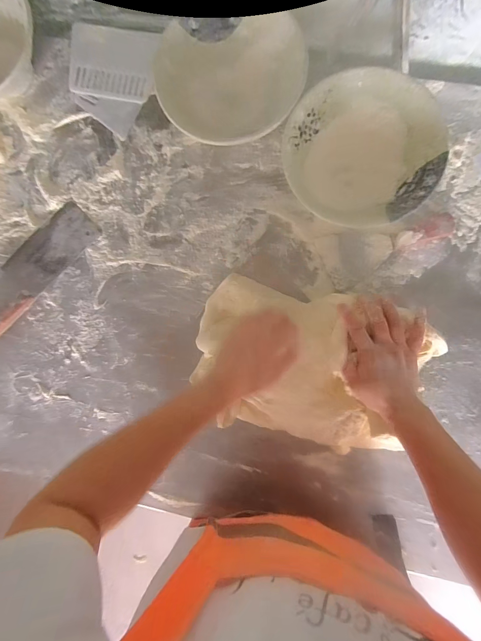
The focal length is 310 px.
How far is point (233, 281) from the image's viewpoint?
498 mm

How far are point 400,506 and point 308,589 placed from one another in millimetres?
397

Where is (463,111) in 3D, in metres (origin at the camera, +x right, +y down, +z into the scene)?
(0.355, -0.333, 0.487)

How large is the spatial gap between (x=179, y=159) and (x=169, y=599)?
22.38 inches

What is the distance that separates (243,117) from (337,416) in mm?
487

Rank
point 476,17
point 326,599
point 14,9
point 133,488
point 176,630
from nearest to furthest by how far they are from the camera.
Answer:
point 176,630
point 326,599
point 133,488
point 476,17
point 14,9

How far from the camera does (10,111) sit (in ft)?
1.810

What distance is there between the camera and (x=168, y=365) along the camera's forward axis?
1.744 feet

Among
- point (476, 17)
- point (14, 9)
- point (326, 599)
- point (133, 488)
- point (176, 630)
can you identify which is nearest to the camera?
point (176, 630)

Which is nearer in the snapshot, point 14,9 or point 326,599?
point 326,599

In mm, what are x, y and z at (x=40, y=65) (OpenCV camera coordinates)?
(-356, -455, 544)

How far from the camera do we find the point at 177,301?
0.533m

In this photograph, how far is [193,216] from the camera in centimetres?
53.0

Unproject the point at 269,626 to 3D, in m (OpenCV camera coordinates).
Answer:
(0.016, 0.163, 0.163)

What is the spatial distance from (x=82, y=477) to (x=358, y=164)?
21.63 inches

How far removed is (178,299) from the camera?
1.746 ft

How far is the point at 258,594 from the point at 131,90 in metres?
0.698

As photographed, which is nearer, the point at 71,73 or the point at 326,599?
the point at 326,599

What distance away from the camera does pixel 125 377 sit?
53.6cm

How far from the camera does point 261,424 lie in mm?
502

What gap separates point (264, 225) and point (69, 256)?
0.350 metres

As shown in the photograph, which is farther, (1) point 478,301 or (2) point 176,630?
(1) point 478,301

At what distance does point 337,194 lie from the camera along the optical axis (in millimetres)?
494
